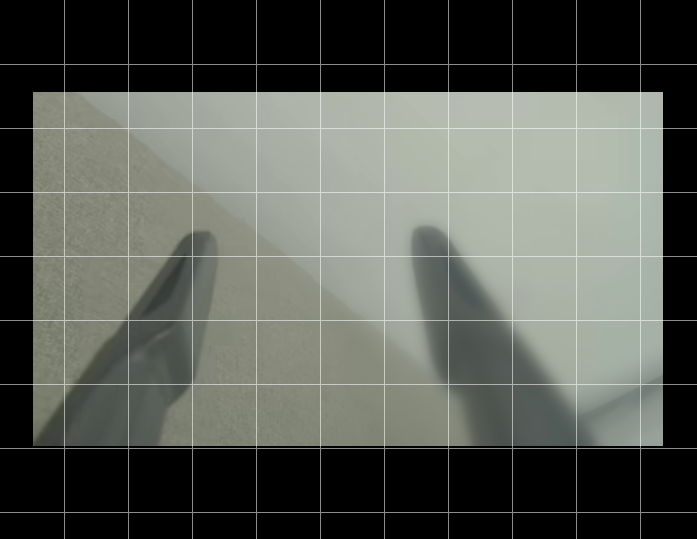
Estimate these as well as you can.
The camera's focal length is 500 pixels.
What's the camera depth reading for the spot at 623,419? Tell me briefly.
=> Maybe 129.6 cm.
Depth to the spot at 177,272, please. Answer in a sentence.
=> The camera is 9.6 cm from the spot at 177,272.
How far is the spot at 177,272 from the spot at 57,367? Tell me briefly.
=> roughly 17.9 cm
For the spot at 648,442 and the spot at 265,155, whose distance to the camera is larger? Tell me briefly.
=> Probably the spot at 648,442.
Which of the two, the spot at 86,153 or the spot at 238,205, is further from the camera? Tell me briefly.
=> The spot at 238,205.
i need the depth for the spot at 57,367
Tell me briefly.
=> Looks like 23.5 cm.
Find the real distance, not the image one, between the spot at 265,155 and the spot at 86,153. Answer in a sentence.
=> They're about 32.2 cm apart.
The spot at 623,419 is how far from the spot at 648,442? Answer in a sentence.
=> They're about 13.7 cm apart.
